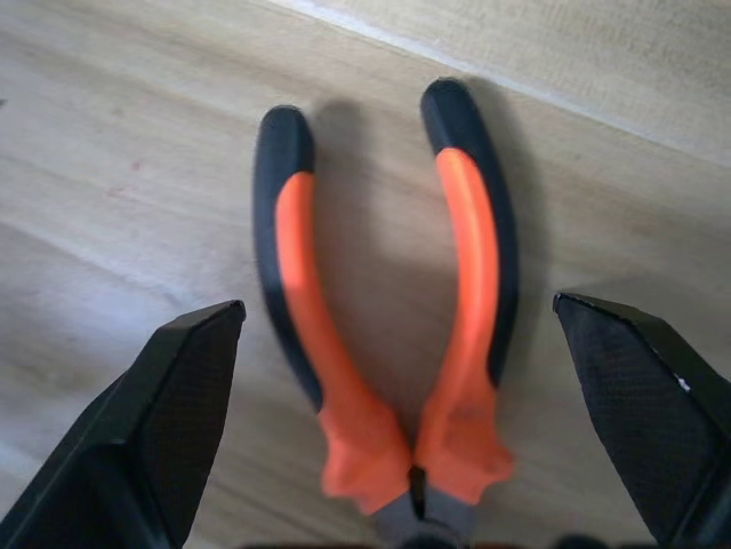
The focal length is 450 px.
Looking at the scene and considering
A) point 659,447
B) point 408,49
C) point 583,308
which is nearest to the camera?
point 659,447

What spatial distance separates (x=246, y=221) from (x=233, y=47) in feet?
0.150

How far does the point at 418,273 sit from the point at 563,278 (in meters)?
0.036

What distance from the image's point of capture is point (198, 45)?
4.59 inches

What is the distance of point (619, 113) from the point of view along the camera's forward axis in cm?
10.6

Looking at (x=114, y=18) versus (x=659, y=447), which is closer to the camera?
(x=659, y=447)

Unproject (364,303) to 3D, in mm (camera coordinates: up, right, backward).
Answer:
(-7, 1, -115)

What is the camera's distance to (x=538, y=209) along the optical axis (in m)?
0.110

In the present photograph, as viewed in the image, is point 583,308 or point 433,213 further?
point 433,213

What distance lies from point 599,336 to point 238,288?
85 millimetres

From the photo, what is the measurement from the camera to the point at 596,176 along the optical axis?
108 mm

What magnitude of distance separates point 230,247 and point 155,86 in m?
0.048

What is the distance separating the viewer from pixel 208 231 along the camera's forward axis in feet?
0.388

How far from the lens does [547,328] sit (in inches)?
4.35

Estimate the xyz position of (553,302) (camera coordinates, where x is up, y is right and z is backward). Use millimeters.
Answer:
(-6, 48, -110)

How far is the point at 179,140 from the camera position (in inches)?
4.65

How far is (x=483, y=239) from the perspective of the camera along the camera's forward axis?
9.9 centimetres

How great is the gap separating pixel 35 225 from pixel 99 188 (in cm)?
2.2

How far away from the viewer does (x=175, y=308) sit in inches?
4.75

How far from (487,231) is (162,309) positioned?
86mm

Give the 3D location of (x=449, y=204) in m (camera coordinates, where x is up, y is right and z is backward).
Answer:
(0.017, 0.021, -0.104)

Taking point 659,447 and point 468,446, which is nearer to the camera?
point 659,447

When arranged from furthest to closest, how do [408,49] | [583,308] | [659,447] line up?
[408,49]
[583,308]
[659,447]
